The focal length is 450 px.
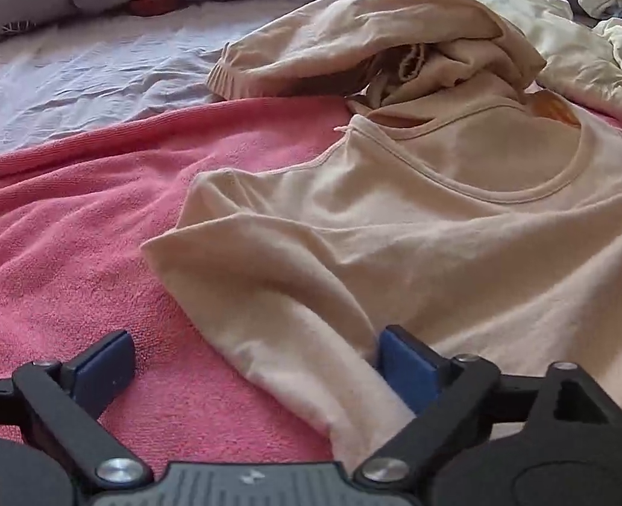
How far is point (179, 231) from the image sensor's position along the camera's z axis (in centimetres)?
17.1

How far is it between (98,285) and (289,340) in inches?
3.33

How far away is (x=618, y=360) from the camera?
0.442 feet

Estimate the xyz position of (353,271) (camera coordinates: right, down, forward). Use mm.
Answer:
(16, 7, 169)

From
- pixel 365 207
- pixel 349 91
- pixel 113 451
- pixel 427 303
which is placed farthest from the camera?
pixel 349 91

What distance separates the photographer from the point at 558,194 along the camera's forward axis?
0.21 meters

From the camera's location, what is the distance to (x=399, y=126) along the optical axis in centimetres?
27.3

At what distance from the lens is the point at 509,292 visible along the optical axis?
16.6cm

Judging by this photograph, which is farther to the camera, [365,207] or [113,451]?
[365,207]

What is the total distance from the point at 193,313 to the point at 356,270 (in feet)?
0.20

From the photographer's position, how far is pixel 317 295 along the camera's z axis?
0.518 feet

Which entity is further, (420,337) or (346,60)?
(346,60)

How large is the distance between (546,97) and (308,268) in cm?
25.2

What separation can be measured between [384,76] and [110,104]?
8.75 inches

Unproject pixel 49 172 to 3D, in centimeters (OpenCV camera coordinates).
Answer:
(-15.9, -4.9, 23.9)

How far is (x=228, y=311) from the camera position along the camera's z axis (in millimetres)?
157

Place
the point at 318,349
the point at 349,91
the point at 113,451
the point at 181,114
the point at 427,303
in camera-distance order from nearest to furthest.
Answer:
the point at 113,451
the point at 318,349
the point at 427,303
the point at 181,114
the point at 349,91

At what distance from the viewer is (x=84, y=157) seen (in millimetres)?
251

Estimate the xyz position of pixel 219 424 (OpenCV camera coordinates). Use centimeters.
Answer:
(-2.7, 5.2, 12.7)

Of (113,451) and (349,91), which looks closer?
(113,451)

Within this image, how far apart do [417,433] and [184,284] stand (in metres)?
0.12

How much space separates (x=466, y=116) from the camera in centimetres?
24.9

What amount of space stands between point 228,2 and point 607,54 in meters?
0.60
